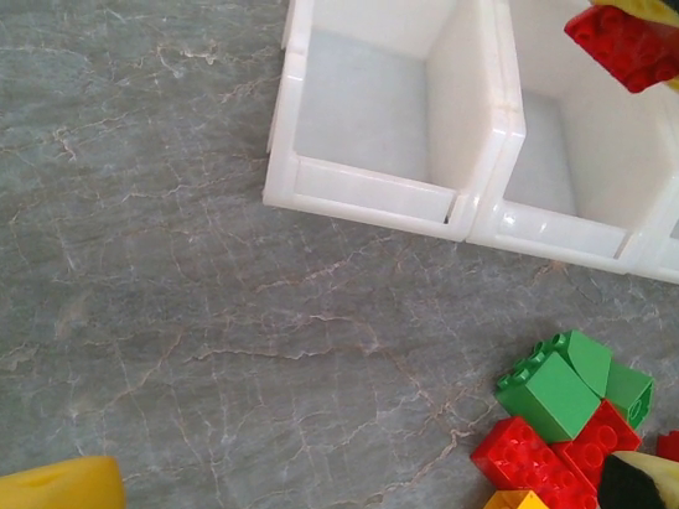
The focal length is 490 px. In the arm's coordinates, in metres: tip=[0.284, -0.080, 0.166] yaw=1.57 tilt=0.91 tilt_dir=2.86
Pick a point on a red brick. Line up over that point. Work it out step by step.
Red brick: at (627, 47)
Where the gripper would land: (251, 497)
Error right in the picture ≈ 0.160 m
Error up in the picture ≈ 0.213 m
Picture right, in the arm's axes = (cos(yaw), sin(yaw)) = (cos(1.57), sin(1.57)) = (0.001, 1.000)
Picture up, in the arm's axes = (-sin(yaw), cos(yaw)) = (-1.000, 0.001)
Move = error right × picture right + error up × picture up = 0.160 × (0.001, 1.000) + 0.213 × (-1.000, 0.001) = (-0.213, 0.160) m
Target = tip + move = (0.284, -0.080) + (-0.213, 0.160) = (0.071, 0.080) m
Length of the move = √((-0.213)² + 0.160²) = 0.266 m
Lined up before the move (within 0.02 m)? 0.266 ≥ 0.02, so no
